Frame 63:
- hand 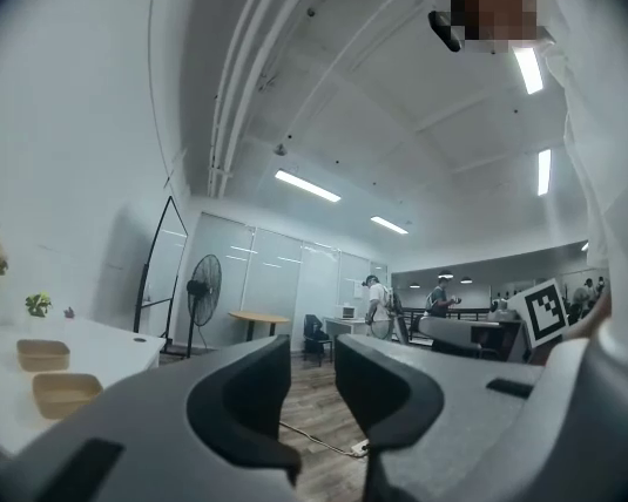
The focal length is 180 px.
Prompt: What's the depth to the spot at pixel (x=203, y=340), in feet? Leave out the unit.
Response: 8.7

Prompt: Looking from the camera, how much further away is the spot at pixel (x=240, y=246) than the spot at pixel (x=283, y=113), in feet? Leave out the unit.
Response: 3.2

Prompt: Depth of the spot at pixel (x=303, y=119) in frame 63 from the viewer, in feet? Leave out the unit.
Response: 8.6

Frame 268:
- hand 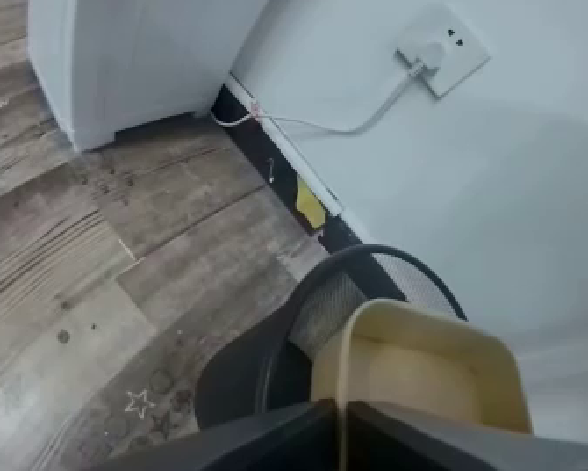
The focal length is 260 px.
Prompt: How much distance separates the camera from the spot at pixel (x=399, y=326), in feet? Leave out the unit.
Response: 0.5

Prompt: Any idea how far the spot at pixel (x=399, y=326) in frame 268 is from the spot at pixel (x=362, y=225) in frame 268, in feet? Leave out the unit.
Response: 1.1

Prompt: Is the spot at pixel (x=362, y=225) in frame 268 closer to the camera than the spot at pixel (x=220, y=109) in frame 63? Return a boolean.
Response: True

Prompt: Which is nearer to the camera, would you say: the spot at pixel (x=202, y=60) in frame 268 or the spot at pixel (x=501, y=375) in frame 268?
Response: spot at pixel (x=501, y=375) in frame 268

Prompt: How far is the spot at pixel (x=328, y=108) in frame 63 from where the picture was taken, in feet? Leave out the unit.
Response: 7.9

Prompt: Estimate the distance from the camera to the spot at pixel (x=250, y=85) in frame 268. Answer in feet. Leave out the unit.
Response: 1.5

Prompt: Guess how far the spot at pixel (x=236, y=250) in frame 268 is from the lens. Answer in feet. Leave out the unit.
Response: 1.4

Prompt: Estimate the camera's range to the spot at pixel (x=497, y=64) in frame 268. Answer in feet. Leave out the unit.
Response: 0.8

